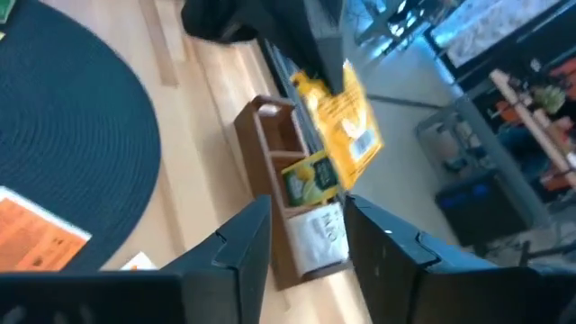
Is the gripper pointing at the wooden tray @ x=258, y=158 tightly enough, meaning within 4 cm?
No
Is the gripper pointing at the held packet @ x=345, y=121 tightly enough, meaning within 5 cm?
Yes
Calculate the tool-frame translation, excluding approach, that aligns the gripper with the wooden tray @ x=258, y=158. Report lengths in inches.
Move the gripper 1.8 in to the left and 3.0 in down.
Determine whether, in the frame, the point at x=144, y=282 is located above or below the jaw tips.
In the frame, the point at x=144, y=282 is below the jaw tips.
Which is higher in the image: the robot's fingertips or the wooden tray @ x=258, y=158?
The wooden tray @ x=258, y=158 is higher in the image.
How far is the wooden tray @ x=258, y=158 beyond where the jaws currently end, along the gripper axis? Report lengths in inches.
It's 10.3 in.
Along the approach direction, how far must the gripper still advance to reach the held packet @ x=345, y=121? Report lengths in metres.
Roughly 0.083 m.
